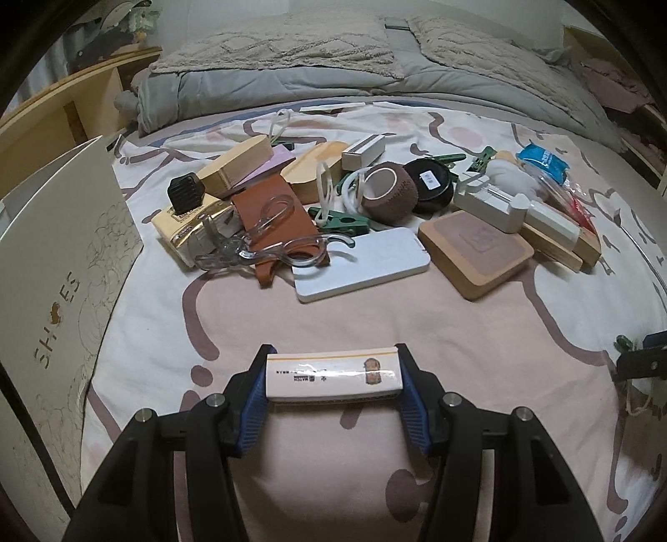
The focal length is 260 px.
Which has more distance from the camera: the spot at [425, 373] or the spot at [445, 321]?
spot at [445, 321]
Estimate depth: the spot at [126, 303]. Answer in mm.
151
Judging from the image, how far is the spot at [126, 303] from the spot at [511, 252] (mm)?
281
the camera and the spot at [301, 330] more than 100 mm apart? True or false?
true
Please tell me the depth of the spot at [511, 252] as seen from the camera. Answer in mm.
141
Give me the depth of the spot at [222, 82]. Answer in mm.
442
What distance is the spot at [316, 493] from the camera at (mm)?
80
